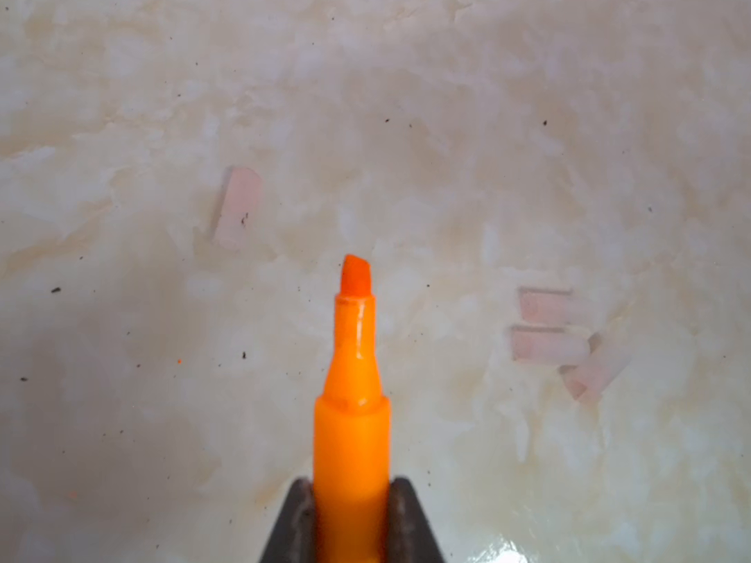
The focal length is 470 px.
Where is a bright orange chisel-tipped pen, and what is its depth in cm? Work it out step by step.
Location: (354, 411)
Edge pixels: (313, 454), (388, 457)
Size in pixels = √((388 − 313)² + (457 − 454)²) = 75 px
Actual size ≈ 1.3 cm
Distance = focal length × actual size ÷ size in pixels = 470 × 1.3 ÷ 75 = 8.1 cm
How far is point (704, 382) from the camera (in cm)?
27.1
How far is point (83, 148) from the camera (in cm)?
21.8
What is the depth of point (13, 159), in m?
0.207
